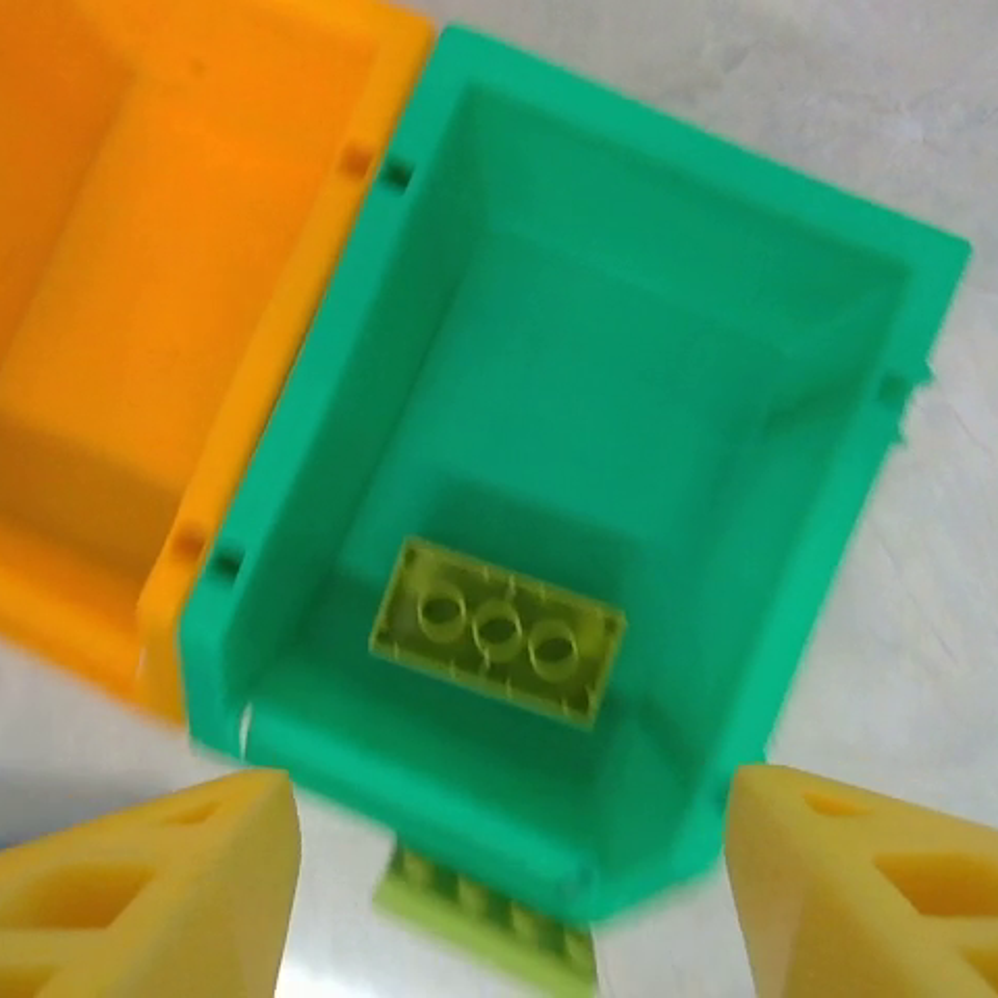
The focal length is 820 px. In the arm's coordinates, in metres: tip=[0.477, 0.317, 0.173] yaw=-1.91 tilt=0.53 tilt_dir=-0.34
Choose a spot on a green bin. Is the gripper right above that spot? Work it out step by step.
Green bin: at (670, 312)
Going straight down, the gripper lands at: (507, 664)
Error right in the picture ≈ 0.049 m
Error up in the picture ≈ 0.100 m
Picture right, in the arm's axes = (cos(yaw), sin(yaw)) = (cos(-1.91), sin(-1.91)) = (-0.333, -0.943)
Picture up, in the arm's axes = (-sin(yaw), cos(yaw)) = (0.943, -0.333)
Move = error right * picture right + error up * picture up = 0.049 * (-0.333, -0.943) + 0.100 * (0.943, -0.333) = (0.078, -0.080) m
Target = tip + move = (0.477, 0.317) + (0.078, -0.080) = (0.555, 0.237) m
Distance to move = sqrt(0.078^2 + (-0.080)^2) = 0.112 m
Lined up (within 0.02 m)? 0.112 >= 0.02, so no
